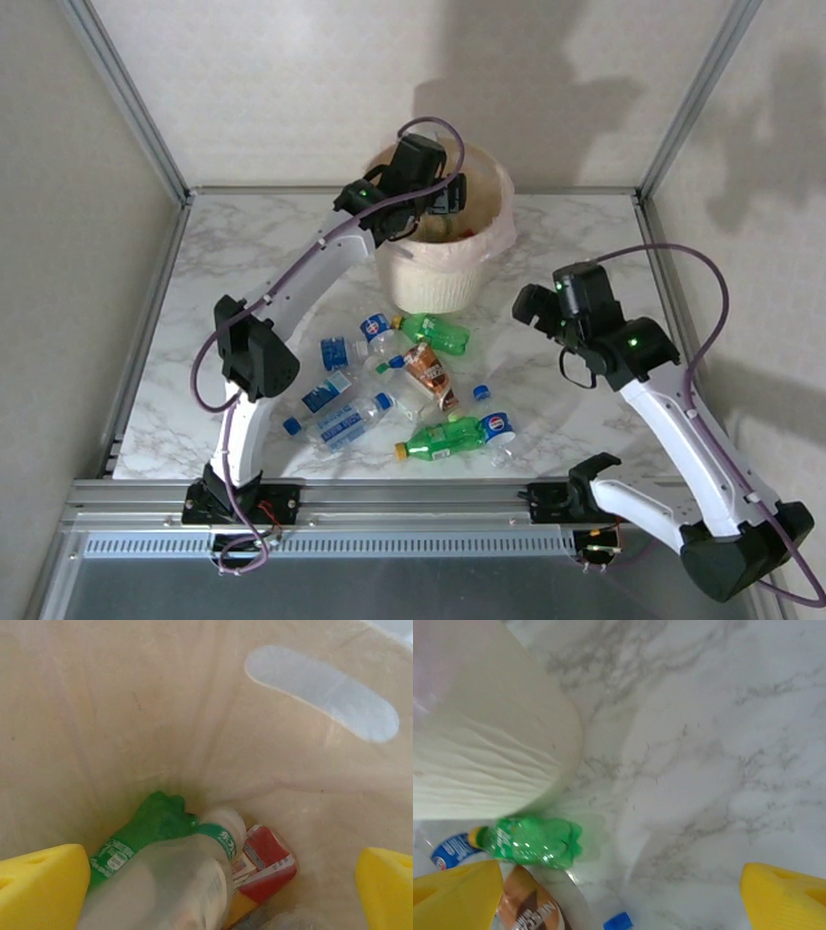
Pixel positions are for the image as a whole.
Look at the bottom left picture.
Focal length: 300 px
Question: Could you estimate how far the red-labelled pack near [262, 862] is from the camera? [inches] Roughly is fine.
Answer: Around 10 inches

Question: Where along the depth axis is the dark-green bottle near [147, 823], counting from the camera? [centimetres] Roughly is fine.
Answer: Around 25 centimetres

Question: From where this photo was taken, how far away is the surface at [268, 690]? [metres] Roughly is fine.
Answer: Around 0.17 metres

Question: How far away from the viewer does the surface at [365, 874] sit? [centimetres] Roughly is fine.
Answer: Around 9 centimetres

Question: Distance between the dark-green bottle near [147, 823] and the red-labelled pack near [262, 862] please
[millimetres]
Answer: Around 102 millimetres

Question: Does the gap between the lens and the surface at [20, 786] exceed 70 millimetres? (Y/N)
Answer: Y

